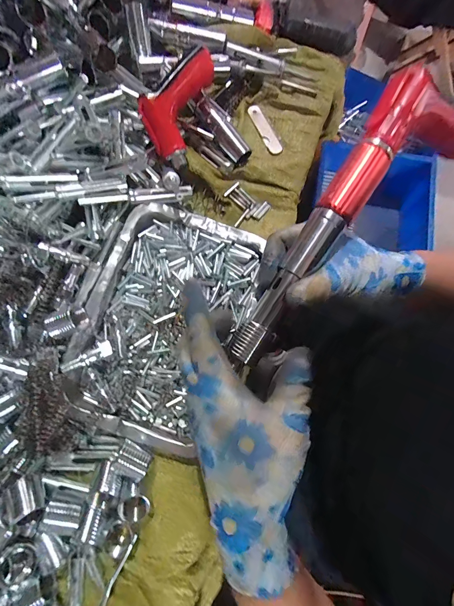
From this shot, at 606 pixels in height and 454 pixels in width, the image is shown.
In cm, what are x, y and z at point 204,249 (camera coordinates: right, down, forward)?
(-2.7, -6.5, 35.8)

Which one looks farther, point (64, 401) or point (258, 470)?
point (64, 401)

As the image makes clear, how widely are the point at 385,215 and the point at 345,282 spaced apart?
0.814 m

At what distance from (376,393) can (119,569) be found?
13.51 inches

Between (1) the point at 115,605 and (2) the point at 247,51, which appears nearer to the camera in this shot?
(1) the point at 115,605

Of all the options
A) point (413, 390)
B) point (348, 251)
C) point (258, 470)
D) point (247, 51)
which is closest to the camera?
point (258, 470)

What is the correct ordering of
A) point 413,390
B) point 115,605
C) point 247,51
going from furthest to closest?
point 247,51
point 413,390
point 115,605

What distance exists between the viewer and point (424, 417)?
0.360m

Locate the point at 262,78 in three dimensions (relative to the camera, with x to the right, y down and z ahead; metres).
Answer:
(0.050, -0.320, 0.425)

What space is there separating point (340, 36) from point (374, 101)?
82.0 cm

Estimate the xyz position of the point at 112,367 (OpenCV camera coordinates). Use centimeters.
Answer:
(-12.7, 7.1, 33.0)

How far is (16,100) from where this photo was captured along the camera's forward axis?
34.5 centimetres

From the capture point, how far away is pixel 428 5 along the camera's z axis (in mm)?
884

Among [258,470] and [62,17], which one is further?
[62,17]

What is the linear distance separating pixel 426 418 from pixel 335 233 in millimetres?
275

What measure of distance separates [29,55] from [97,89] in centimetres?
7.5

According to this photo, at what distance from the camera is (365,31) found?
1162mm

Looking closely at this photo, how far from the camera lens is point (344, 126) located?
1097 mm

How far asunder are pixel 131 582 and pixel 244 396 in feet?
0.807

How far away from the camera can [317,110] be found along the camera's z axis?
0.422m

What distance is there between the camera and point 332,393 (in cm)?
39.9

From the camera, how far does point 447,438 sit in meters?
0.344

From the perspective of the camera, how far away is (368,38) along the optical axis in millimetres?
1182
